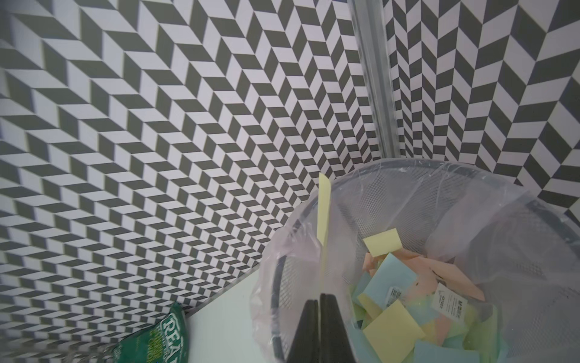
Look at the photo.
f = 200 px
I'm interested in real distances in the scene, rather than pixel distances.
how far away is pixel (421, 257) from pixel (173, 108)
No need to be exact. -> 40 cm.
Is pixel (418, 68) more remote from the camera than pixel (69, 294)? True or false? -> False.
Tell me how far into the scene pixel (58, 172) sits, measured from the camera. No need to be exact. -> 27 cm.
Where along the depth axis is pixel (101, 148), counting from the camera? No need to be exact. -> 27 cm.
